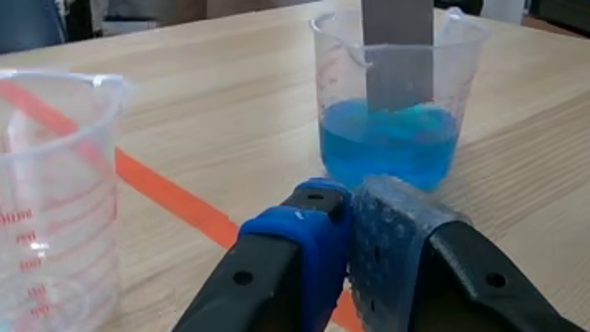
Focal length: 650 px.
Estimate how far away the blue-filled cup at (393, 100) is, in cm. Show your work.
Real size ~ 7.8 cm
Opposite edges: (319, 100), (466, 100)
Size in pixels = 466 - 319 = 147 px
Depth = focal length * real size / size in pixels = 650 * 7.8 / 147 = 34.5 cm
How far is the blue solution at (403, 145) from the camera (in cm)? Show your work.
Real size ~ 7.3 cm
Opposite edges: (321, 142), (455, 147)
Size in pixels = sqrt((455 - 321)**2 + (147 - 142)**2) = 134 px
Depth = focal length * real size / size in pixels = 650 * 7.3 / 134 = 35.4 cm
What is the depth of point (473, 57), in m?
0.331
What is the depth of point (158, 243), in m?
0.313
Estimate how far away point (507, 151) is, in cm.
42.8
